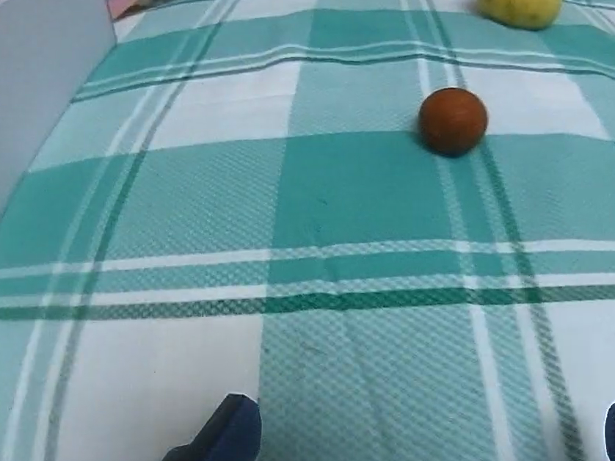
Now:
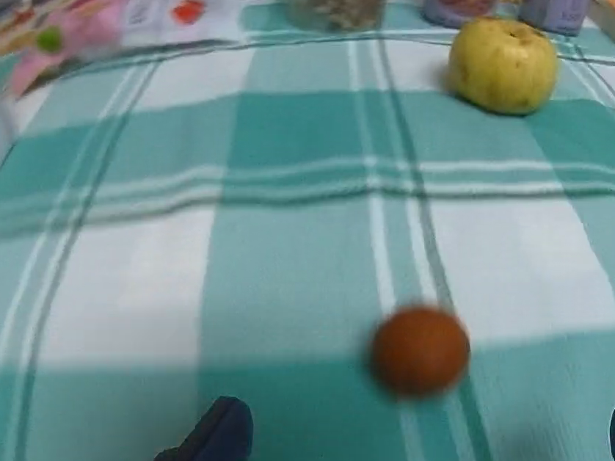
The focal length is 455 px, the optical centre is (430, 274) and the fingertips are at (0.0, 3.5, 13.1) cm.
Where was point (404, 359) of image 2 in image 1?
[440, 115]
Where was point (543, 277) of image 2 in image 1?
[546, 109]
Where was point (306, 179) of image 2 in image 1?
[368, 51]
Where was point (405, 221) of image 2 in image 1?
[443, 71]
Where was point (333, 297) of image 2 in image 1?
[389, 104]
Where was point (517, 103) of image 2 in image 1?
[528, 17]
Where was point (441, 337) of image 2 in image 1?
[463, 101]
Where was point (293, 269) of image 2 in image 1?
[361, 90]
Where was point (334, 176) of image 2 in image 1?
[390, 49]
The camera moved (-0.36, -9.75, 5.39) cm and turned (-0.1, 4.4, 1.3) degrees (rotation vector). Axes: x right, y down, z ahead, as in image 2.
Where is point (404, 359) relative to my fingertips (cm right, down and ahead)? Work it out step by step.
In image 1: (440, 115)
Lens distortion: small
With the camera's turn undone = (440, 115) rotated by (0.1, -4.4, -1.3) degrees = (401, 114)
Parallax in y = 114 − 359 = -245 px
Pixels from centre = 114 − 274 = -160 px
Depth = (focal length × move down − pixels from centre × move ahead) ÷ parallax = (455 × (-9.75) − (-160) × 5.39) ÷ (-245) = (-4436.25 − (-862.4)) ÷ (-245) = -3573.85 ÷ (-245) = 14.6 cm
Right of the camera = (x − centre x) × depth ÷ focal length = (404 − 430) × 14.6 ÷ 455 = -0.8 cm
Down from the camera = (y − centre y) × depth ÷ focal length = (359 − 274) × 14.6 ÷ 455 = 2.7 cm
Offset = (right, down, depth) − fingertips = (-0.8, 2.7, 14.6) − (0.0, 3.5, 13.1) = (-0.8, -0.8, 1.5) cm
Would the fingertips close on that exact spot? no
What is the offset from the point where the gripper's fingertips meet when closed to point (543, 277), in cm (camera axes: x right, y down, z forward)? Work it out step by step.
In image 1: (546, 109)
Lens distortion: too large to triangulate
Depth by eye ≈ 19.1 cm
Right of the camera ≈ 4.9 cm
Down from the camera ≈ 0.1 cm
Offset = (right, down, depth) − fingertips = (4.9, 0.1, 19.1) − (0.0, 3.5, 13.1) = (4.9, -3.4, 6.0) cm
Would the fingertips close on that exact spot? no
